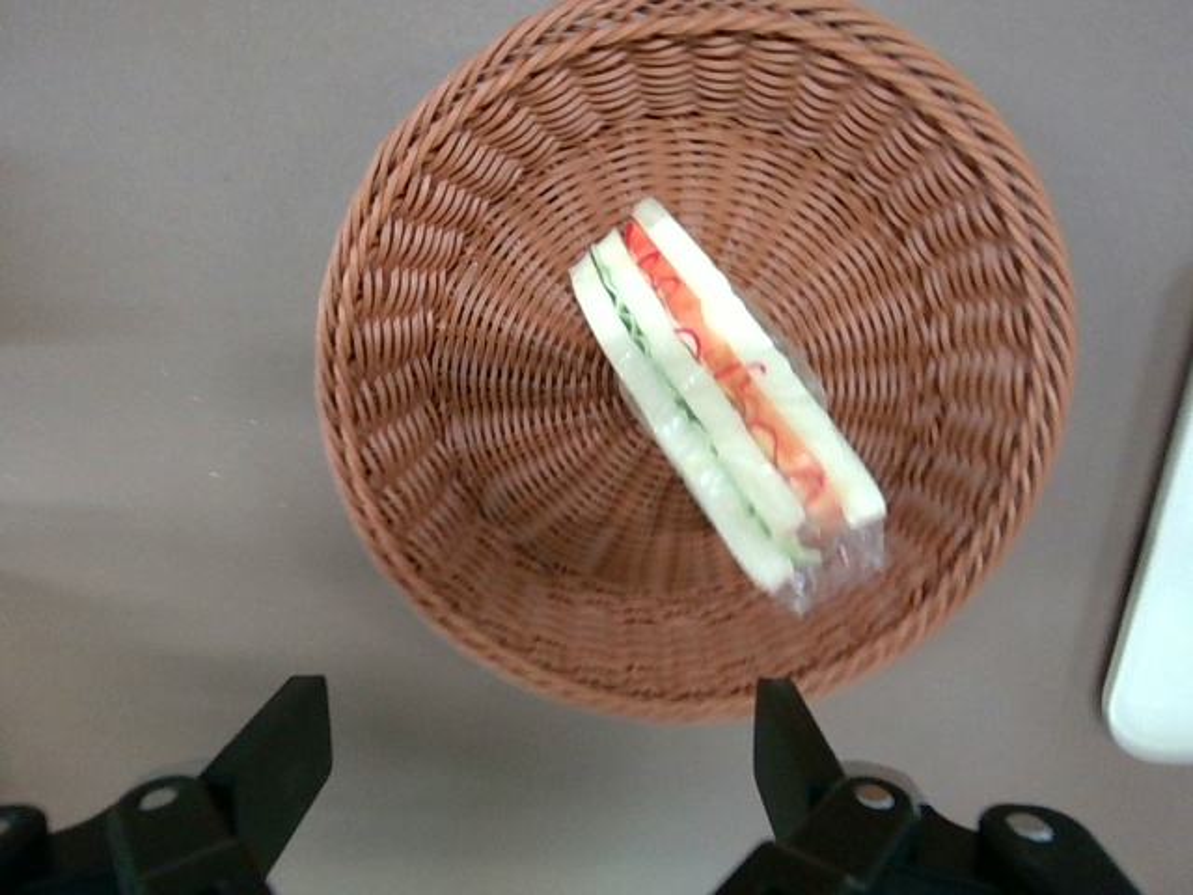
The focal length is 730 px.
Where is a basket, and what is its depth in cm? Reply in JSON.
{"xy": [429, 373], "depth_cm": 32.4}
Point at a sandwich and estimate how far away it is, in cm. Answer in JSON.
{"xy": [726, 392], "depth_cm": 23.9}
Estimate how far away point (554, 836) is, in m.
0.416
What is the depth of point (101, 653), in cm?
38.7
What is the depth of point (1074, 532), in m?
0.352
